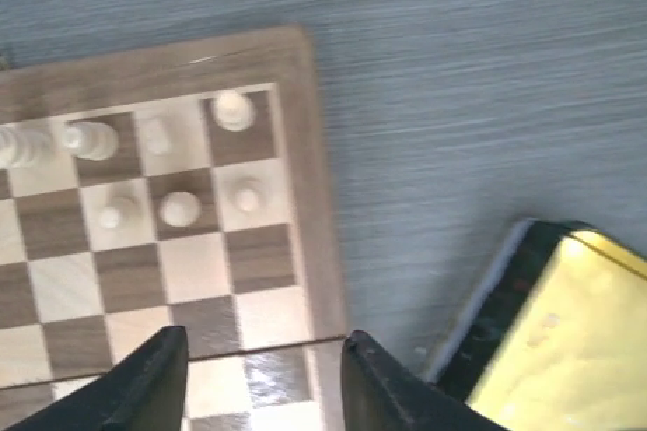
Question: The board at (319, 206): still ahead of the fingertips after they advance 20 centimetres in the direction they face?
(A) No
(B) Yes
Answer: A

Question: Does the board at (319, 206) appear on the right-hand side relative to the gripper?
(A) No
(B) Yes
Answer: B

